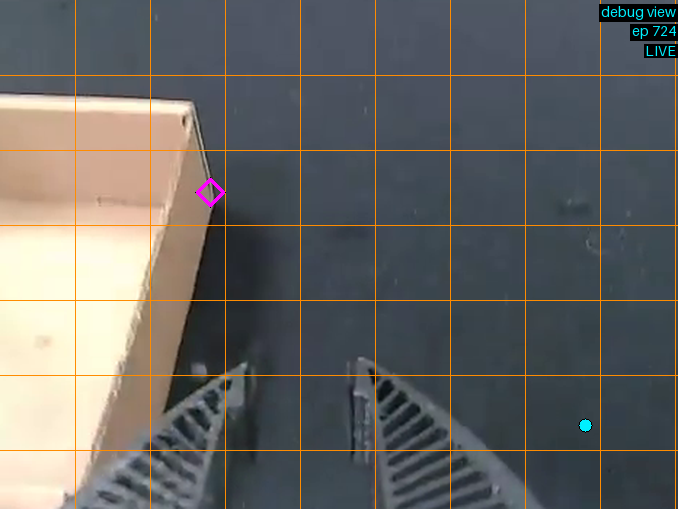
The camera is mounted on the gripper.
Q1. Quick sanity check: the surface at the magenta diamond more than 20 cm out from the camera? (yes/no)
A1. Yes

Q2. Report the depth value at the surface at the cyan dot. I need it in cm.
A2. It's about 21.2 cm away.

